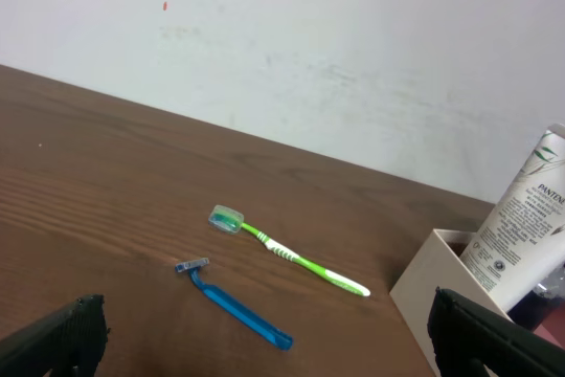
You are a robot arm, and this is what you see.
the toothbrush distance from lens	36.4 centimeters.
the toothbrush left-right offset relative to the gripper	Right 2.7 centimeters.
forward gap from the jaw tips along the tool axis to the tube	13.3 centimeters.
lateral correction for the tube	Right 19.7 centimeters.
